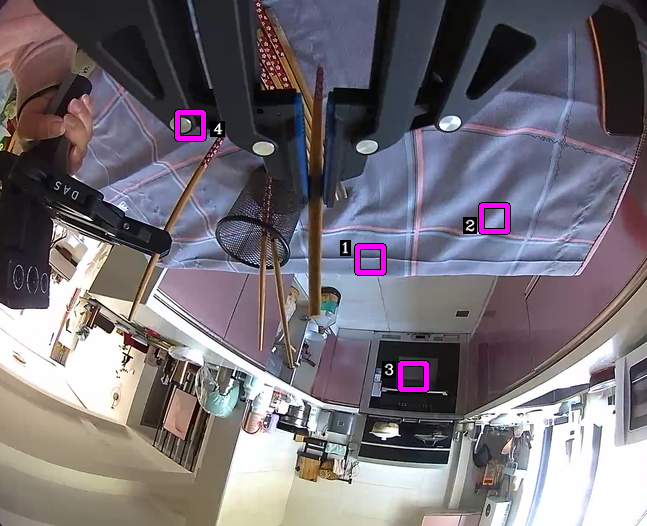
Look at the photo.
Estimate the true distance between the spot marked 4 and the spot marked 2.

Approximately 0.333 m.

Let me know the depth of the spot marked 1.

Approximately 0.412 m.

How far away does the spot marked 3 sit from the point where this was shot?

Approximately 2.111 m.

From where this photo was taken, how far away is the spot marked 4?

Approximately 0.065 m.

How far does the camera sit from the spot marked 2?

Approximately 0.283 m.

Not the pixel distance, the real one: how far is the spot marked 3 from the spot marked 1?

Approximately 2.092 m.

